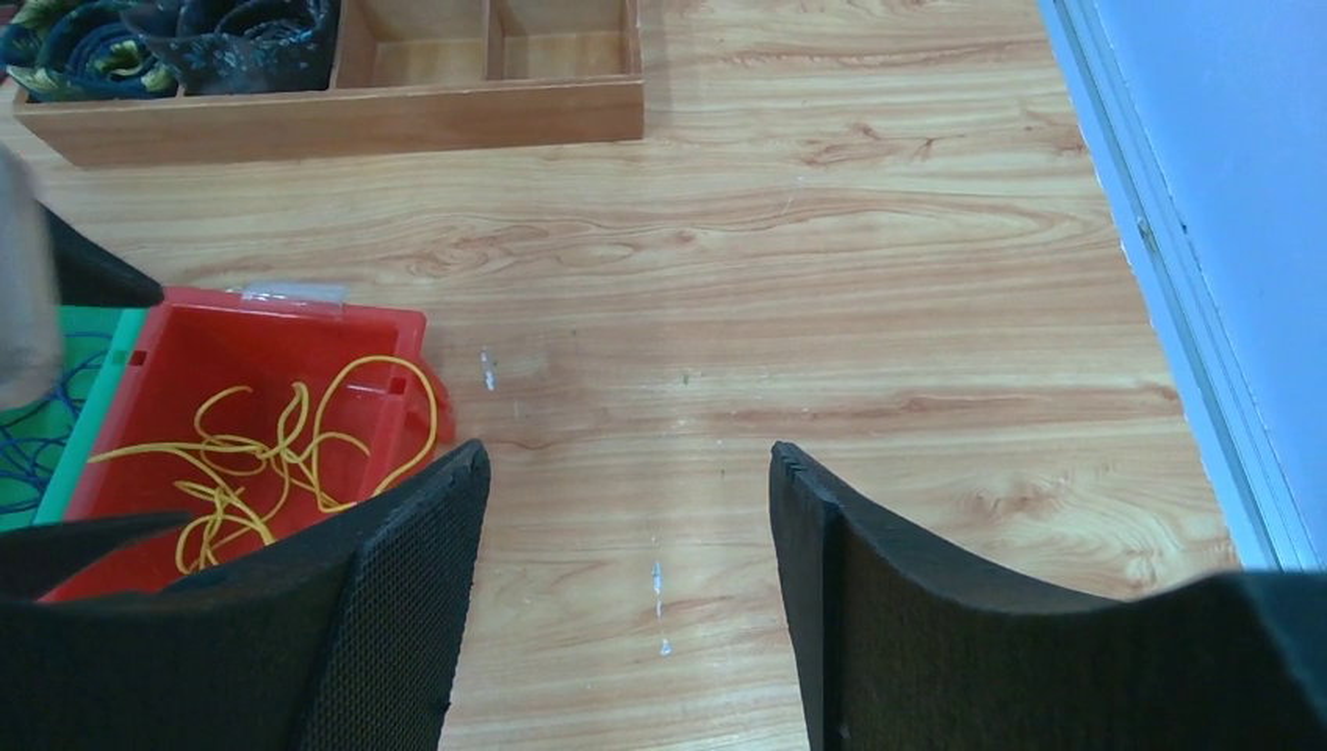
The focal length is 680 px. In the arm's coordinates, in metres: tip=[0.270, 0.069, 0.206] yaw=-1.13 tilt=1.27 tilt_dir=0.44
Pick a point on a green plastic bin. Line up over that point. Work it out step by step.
Green plastic bin: at (85, 348)
Going straight down, the gripper lands at: (644, 566)
Error right in the image ≈ -0.287 m
Error up in the image ≈ 0.103 m
Image right, in the arm's axes = (cos(yaw), sin(yaw)) = (cos(-1.13), sin(-1.13)) = (0.427, -0.904)
Image up, in the arm's axes = (-sin(yaw), cos(yaw)) = (0.904, 0.427)
Move = error right × image right + error up × image up = -0.287 × (0.427, -0.904) + 0.103 × (0.904, 0.427) = (-0.029, 0.303) m
Goal = tip + move = (0.270, 0.069) + (-0.029, 0.303) = (0.241, 0.372) m
Length of the move = √((-0.029)² + 0.303²) = 0.304 m
Lined up already (within 0.02 m)? 0.304 ≥ 0.02, so no
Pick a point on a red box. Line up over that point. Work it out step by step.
Red box: at (222, 340)
Going straight down, the gripper lands at: (644, 566)
Error right in the image ≈ -0.196 m
Error up in the image ≈ 0.093 m
Image right, in the arm's axes = (cos(yaw), sin(yaw)) = (cos(-1.13), sin(-1.13)) = (0.427, -0.904)
Image up, in the arm's axes = (-sin(yaw), cos(yaw)) = (0.904, 0.427)
Move = error right × image right + error up × image up = -0.196 × (0.427, -0.904) + 0.093 × (0.904, 0.427) = (0.000, 0.217) m
Goal = tip + move = (0.270, 0.069) + (0.000, 0.217) = (0.270, 0.286) m
Length of the move = √(0.000² + 0.217²) = 0.217 m
Lined up already (within 0.02 m)? 0.217 ≥ 0.02, so no
